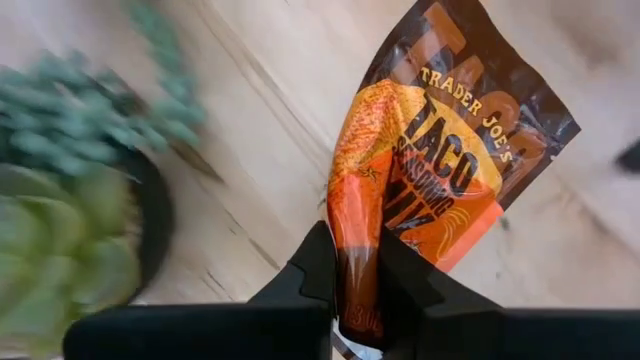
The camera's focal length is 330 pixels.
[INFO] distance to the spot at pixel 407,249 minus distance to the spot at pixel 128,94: -98 millimetres
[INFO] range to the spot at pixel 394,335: 72 millimetres
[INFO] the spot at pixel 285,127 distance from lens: 178 millimetres
